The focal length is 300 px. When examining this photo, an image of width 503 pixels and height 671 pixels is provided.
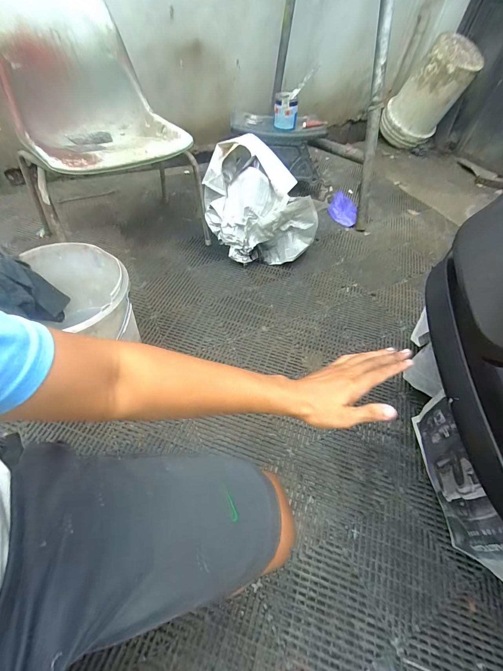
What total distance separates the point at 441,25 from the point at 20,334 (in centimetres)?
291.4

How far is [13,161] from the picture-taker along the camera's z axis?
1.505m

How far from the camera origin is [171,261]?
1.243 meters

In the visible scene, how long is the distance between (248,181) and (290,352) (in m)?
0.601

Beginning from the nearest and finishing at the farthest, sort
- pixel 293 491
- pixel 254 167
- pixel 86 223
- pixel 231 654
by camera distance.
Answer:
1. pixel 231 654
2. pixel 293 491
3. pixel 254 167
4. pixel 86 223

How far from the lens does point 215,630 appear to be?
1.887 ft

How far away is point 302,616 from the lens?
1.944ft

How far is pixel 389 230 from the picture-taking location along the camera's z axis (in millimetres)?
1459

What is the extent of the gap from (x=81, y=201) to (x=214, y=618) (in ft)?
5.412

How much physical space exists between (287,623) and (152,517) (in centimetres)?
44.2

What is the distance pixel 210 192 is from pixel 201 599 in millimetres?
1221

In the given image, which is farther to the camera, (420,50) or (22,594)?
(420,50)

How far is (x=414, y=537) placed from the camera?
0.686 m

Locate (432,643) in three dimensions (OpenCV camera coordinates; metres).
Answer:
(0.351, 0.597, 0.580)

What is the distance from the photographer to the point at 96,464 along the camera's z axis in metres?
0.408

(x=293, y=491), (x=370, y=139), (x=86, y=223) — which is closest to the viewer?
(x=293, y=491)

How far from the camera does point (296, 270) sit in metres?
1.243

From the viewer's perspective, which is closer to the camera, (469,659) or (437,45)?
(469,659)

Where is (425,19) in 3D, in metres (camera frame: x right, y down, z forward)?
(1.076, -1.952, 1.853)

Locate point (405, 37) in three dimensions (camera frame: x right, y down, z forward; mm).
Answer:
(977, -1893, 1905)

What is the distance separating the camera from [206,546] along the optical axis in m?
0.366

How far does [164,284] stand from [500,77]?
2.392 m

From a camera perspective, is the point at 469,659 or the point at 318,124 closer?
the point at 469,659
